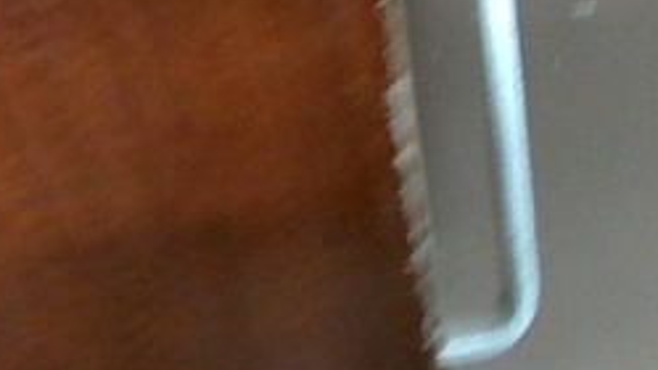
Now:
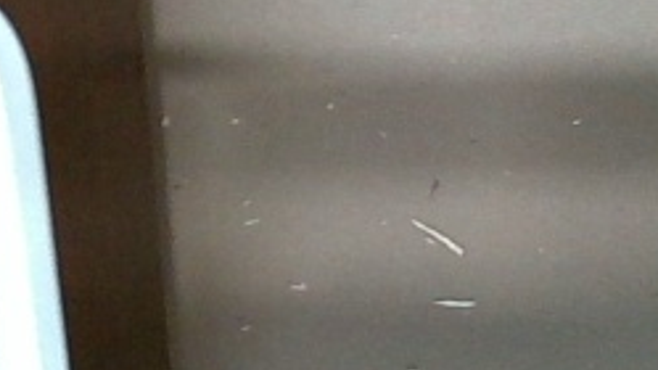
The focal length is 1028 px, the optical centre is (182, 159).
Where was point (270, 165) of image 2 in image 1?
out of view
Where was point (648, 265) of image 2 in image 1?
out of view
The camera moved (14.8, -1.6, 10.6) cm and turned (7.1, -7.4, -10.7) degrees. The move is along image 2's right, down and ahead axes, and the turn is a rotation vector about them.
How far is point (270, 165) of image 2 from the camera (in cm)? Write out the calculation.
Same point in image 1: out of view, so can't triangulate
Estimated depth: about 30.7 cm
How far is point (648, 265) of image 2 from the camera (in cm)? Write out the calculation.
Same point in image 1: out of view, so can't triangulate
Estimated depth: about 28.7 cm
